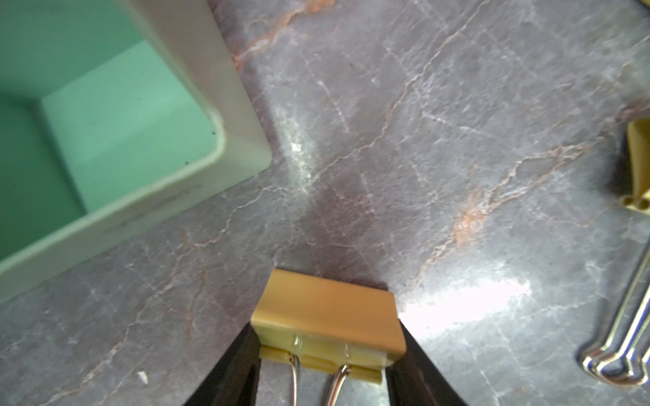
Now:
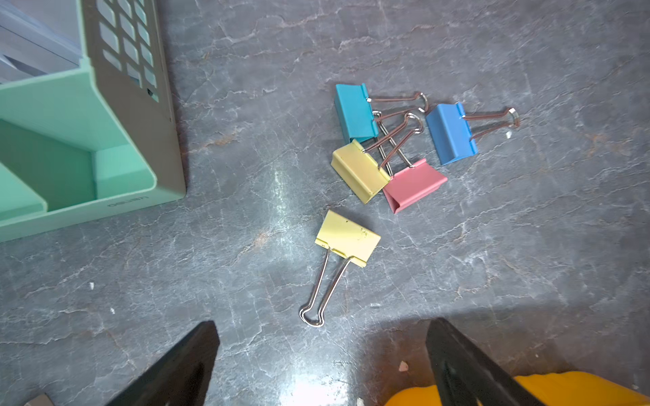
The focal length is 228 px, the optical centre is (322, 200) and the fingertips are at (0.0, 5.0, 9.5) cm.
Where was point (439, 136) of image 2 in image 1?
out of view
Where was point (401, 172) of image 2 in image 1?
out of view
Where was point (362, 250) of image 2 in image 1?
out of view
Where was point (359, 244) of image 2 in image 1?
out of view
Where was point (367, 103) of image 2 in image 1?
out of view
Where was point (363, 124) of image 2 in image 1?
out of view
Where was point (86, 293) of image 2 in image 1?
[138, 392]
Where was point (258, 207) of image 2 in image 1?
[450, 151]
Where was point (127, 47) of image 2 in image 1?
out of view
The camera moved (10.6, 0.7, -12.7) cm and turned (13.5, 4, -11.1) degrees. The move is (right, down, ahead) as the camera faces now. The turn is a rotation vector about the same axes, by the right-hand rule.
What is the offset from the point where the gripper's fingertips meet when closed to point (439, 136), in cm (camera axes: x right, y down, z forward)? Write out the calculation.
Same point in image 1: out of view, so can't triangulate
Depth by eye ~ 22.6 cm
Right of the camera ~ 11.6 cm
Down from the camera ~ -6.0 cm
Offset = (right, down, depth) - fingertips = (11.6, -6.0, 22.6) - (0.0, 5.0, 9.5) = (11.6, -11.0, 13.1) cm
Between the fingers? no
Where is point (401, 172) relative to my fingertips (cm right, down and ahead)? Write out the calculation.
Same point in image 1: out of view, so can't triangulate
Depth by eye ~ 22.5 cm
Right of the camera = (x - centre x) * depth / focal length = (401 - 322) * 22.5 / 228 = 7.8 cm
Down from the camera = (y - centre y) * depth / focal length = (172 - 200) * 22.5 / 228 = -2.8 cm
Offset = (right, down, depth) - fingertips = (7.8, -2.8, 22.5) - (0.0, 5.0, 9.5) = (7.8, -7.8, 13.0) cm
Between the fingers? no
